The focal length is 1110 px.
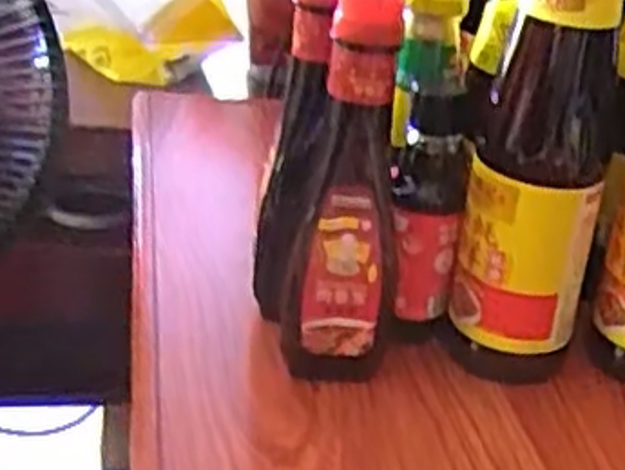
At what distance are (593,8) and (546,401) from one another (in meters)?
0.210

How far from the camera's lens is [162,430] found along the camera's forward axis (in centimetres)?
54.5

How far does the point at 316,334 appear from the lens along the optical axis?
574mm

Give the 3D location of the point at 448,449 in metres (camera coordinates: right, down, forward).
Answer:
(0.066, 0.103, 0.530)

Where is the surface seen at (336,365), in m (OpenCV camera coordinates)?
(0.013, 0.069, 0.585)

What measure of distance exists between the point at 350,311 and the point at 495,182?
3.95 inches

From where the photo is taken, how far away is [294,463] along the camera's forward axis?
0.521 meters

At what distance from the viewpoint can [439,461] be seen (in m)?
0.516

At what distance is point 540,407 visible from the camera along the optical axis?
1.930 feet

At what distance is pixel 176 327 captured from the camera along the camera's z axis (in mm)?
659

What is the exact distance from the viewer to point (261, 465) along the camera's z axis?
1.695 feet

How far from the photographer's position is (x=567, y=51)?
1.854 ft

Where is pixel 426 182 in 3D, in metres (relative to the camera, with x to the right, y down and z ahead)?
(0.063, -0.029, 0.613)

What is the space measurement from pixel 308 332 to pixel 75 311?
0.569 meters

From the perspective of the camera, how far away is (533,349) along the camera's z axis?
0.600 meters

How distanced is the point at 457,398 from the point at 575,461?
73 millimetres
